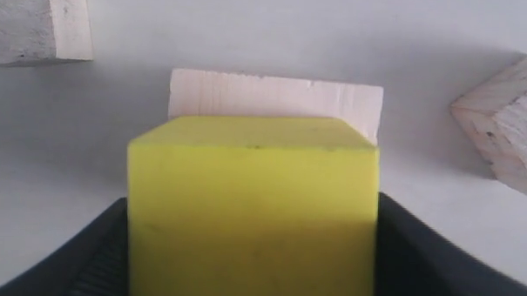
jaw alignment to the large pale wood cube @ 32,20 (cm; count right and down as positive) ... (-10.3, -4.0)
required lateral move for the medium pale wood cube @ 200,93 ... left
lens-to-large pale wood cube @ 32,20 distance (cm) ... 20.8
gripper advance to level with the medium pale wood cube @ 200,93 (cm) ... 5.4
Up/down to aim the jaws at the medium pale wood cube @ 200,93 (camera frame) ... up
